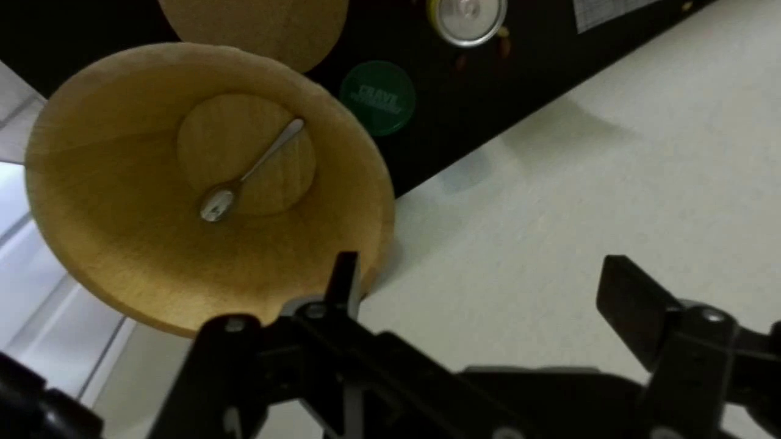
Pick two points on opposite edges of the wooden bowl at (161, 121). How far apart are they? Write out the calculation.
True span ≈ 29.8 cm
Edges: (32, 212), (380, 156)
Span in pixels = sqrt((380 - 32)^2 + (212 - 156)^2) = 352 px
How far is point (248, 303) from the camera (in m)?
0.504
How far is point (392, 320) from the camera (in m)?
0.436
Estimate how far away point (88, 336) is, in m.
0.855
